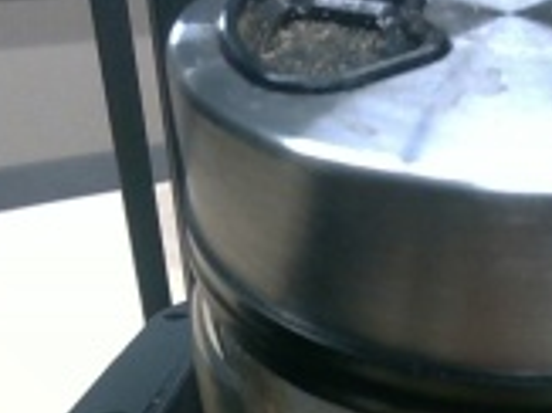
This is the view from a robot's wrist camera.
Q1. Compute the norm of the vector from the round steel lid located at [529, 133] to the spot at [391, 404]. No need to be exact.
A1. 1 in.

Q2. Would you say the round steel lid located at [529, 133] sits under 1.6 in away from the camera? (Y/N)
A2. N.

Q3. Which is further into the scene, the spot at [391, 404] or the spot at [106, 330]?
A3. The spot at [106, 330].

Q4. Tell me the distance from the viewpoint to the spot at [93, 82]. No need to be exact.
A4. 55 in.

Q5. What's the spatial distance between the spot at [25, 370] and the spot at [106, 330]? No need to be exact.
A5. 1 in.

